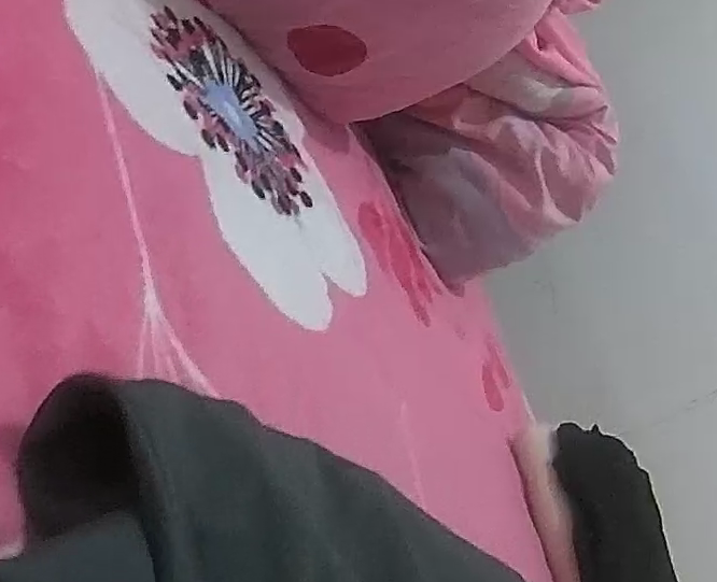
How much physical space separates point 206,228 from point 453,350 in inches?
12.61

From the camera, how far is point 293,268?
0.39 meters

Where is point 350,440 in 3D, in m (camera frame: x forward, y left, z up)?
(0.350, 0.003, -0.065)

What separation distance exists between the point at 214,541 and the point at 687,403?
1396 mm

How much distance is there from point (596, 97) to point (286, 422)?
455mm

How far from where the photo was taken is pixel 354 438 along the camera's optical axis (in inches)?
13.99

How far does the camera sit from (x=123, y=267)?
0.24 meters

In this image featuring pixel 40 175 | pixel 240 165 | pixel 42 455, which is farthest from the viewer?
pixel 240 165

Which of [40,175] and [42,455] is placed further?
[40,175]

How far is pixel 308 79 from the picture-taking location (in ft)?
1.68

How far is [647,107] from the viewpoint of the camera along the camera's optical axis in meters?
1.61

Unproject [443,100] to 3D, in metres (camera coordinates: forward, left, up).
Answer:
(0.630, -0.071, 0.152)

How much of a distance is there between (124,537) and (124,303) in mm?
113

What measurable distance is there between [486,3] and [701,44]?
4.530 feet

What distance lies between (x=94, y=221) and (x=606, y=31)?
5.635 ft

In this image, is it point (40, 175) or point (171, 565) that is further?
point (40, 175)

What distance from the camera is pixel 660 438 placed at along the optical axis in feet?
4.53

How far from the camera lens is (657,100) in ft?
5.27

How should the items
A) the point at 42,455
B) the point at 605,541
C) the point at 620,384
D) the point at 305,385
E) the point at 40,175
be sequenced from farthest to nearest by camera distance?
the point at 620,384 > the point at 605,541 > the point at 305,385 > the point at 40,175 > the point at 42,455

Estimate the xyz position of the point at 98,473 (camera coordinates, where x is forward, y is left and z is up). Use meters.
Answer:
(0.157, 0.054, -0.038)

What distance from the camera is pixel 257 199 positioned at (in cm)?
38.7

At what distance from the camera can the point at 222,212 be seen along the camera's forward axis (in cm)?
34.1

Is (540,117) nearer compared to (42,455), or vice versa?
(42,455)
